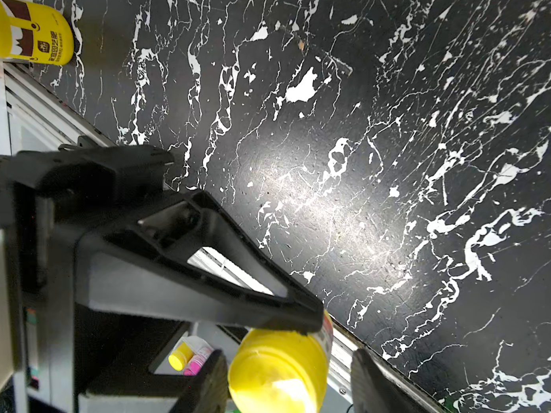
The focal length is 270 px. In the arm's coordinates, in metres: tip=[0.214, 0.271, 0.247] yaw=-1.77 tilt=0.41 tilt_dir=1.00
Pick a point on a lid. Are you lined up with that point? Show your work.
Lid: pixel (275, 383)
Spot straight below the gripper: (293, 363)
Gap right in the picture ≈ -0.002 m
Gap up in the picture ≈ 0.001 m
Picture right, in the arm's axes = (cos(yaw), sin(yaw)) = (cos(-1.77), sin(-1.77)) = (-0.198, -0.980)
Picture up, in the arm's axes = (-sin(yaw), cos(yaw)) = (0.980, -0.198)
Move = gap right × picture right + gap up × picture up = -0.002 × (-0.198, -0.980) + 0.001 × (0.980, -0.198) = (0.001, 0.002) m
New position = tip + move = (0.214, 0.271) + (0.001, 0.002) = (0.215, 0.273) m
Distance to move = √(0.001² + 0.002²) = 0.002 m
Lined up (within 0.02 m)? 0.002 < 0.02, so yes
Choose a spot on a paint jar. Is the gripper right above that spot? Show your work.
Paint jar: pixel (326, 331)
Spot straight below the gripper: (293, 363)
Gap right in the picture ≈ 0.008 m
Gap up in the picture ≈ 0.003 m
Picture right, in the arm's axes = (cos(yaw), sin(yaw)) = (cos(-1.77), sin(-1.77)) = (-0.198, -0.980)
Picture up, in the arm's axes = (-sin(yaw), cos(yaw)) = (0.980, -0.198)
Move = gap right × picture right + gap up × picture up = 0.008 × (-0.198, -0.980) + 0.003 × (0.980, -0.198) = (0.001, -0.008) m
New position = tip + move = (0.214, 0.271) + (0.001, -0.008) = (0.215, 0.263) m
Distance to move = √(0.001² + (-0.008)²) = 0.008 m
Lined up (within 0.02 m)? 0.008 < 0.02, so yes
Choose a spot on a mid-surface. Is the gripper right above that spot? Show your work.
Mid-surface: pixel (416, 177)
Spot straight below the gripper: (293, 363)
Gap right in the picture ≈ 0.042 m
Gap up in the picture ≈ 0.024 m
Picture right, in the arm's axes = (cos(yaw), sin(yaw)) = (cos(-1.77), sin(-1.77)) = (-0.198, -0.980)
Picture up, in the arm's axes = (-sin(yaw), cos(yaw)) = (0.980, -0.198)
Move = gap right × picture right + gap up × picture up = 0.042 × (-0.198, -0.980) + 0.024 × (0.980, -0.198) = (0.015, -0.046) m
New position = tip + move = (0.214, 0.271) + (0.015, -0.046) = (0.229, 0.225) m
Distance to move = √(0.015² + (-0.046)²) = 0.048 m
Lined up (within 0.02 m)? 0.048 ≥ 0.02, so no
